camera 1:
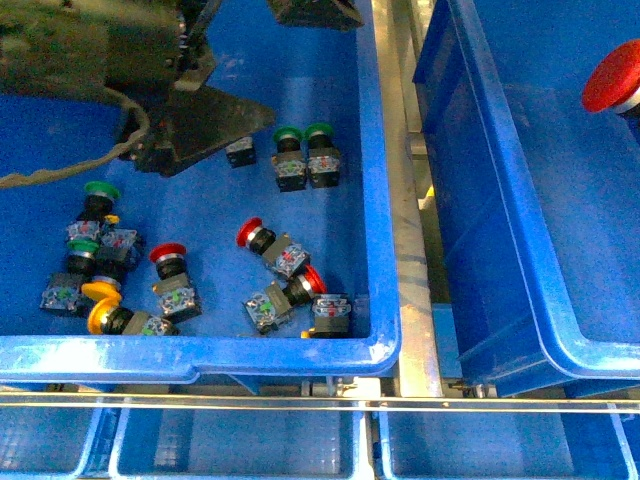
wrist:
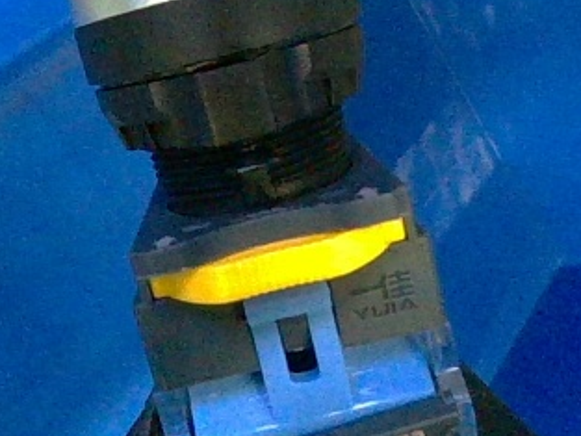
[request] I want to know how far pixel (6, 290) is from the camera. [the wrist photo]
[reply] 297 mm
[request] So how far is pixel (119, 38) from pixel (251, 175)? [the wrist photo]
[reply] 18 mm
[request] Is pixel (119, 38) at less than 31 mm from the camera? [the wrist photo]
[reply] no
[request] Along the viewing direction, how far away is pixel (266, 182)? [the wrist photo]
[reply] 70 mm
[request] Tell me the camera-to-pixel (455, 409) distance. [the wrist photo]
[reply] 77 mm
